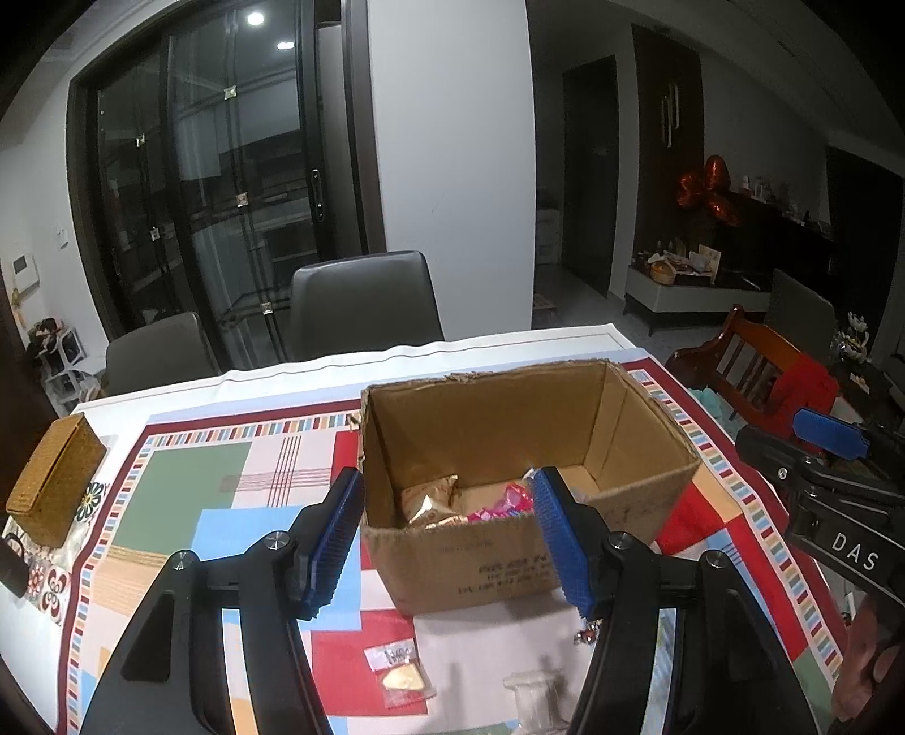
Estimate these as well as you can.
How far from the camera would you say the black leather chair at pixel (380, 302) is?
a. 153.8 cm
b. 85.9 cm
b

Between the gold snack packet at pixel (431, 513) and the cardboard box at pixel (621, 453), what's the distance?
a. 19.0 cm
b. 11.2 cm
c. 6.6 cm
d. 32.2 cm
a

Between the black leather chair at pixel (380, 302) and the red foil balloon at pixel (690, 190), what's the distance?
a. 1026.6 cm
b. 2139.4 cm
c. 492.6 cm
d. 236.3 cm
d

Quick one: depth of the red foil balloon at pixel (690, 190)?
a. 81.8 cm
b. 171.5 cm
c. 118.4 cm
b

